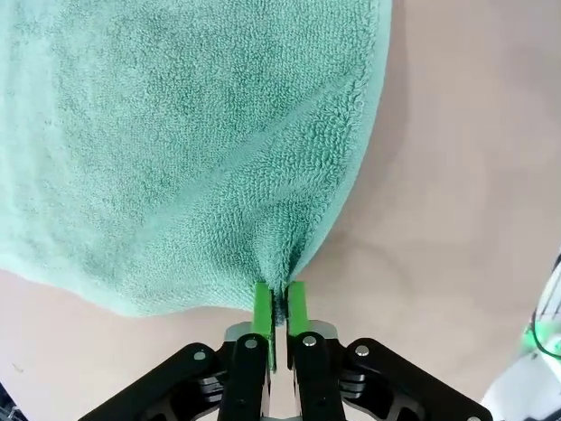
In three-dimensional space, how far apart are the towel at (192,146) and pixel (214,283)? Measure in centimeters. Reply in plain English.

Taking depth into account, the towel at (192,146) and pixel (214,283) are 7.3 cm apart.

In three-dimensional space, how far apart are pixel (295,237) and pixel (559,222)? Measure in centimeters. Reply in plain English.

Taking depth into account, pixel (295,237) and pixel (559,222) are 16.1 cm apart.

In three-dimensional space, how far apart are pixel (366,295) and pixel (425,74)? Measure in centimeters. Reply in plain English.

Taking depth into account, pixel (366,295) and pixel (425,74) are 12.0 cm apart.

